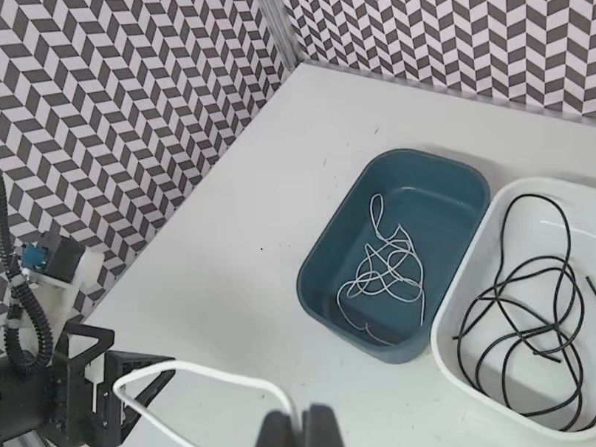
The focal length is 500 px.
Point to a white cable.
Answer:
[179, 365]

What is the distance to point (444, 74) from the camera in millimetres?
764

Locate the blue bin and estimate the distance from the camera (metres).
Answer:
[419, 162], 0.679 metres

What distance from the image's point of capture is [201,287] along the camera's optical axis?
75.1cm

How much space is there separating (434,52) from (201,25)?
37.9 centimetres

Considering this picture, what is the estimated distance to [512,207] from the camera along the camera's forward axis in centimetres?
60.5

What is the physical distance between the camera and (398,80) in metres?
0.844

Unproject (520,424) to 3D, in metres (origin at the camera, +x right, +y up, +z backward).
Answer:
(0.211, -0.176, -0.521)

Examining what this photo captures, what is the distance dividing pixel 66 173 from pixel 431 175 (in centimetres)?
52.4

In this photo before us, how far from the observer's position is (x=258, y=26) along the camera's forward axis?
0.885 metres

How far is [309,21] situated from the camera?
858 millimetres

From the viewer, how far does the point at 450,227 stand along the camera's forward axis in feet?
2.168

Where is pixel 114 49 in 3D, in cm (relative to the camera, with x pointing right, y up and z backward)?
(-27.4, 24.6, -70.2)

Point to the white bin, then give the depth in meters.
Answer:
[591,233], 0.585 meters

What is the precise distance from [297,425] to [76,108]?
70.7 centimetres

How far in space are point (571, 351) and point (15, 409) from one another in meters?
0.509

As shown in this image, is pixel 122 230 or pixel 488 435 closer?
pixel 488 435

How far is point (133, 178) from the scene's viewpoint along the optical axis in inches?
31.31

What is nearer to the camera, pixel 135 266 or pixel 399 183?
pixel 399 183

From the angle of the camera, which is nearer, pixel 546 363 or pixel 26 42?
pixel 546 363
